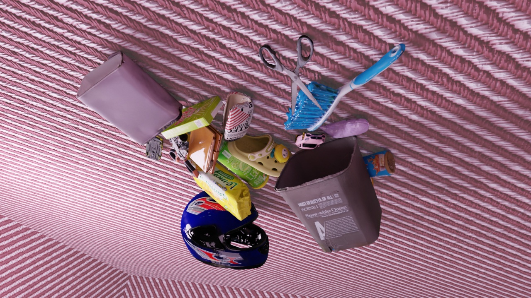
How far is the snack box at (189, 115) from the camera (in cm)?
92.8
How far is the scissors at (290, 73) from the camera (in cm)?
75.2
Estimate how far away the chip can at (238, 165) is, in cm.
109.4
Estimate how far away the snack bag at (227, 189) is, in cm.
117.8
